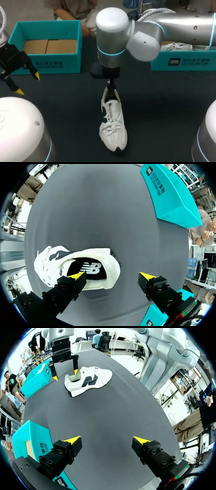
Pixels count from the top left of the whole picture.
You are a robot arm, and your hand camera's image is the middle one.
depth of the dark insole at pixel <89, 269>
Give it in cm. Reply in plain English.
From where the picture was taken, the dark insole at pixel <89, 269> is about 16.9 cm away.
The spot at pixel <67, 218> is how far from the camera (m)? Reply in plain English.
From the lens, the spot at pixel <67, 218> is about 0.211 m away.
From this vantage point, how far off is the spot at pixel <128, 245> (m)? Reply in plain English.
Seen from the camera, the spot at pixel <128, 245> lies at a depth of 0.220 m.
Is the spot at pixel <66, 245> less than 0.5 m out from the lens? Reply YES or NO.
YES
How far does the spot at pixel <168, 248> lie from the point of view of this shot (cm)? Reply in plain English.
Looking through the camera, the spot at pixel <168, 248> is about 23.0 cm away.
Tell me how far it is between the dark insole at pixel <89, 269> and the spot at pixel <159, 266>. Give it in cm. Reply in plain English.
Taking depth into account, the dark insole at pixel <89, 269> and the spot at pixel <159, 266> are 25.0 cm apart.
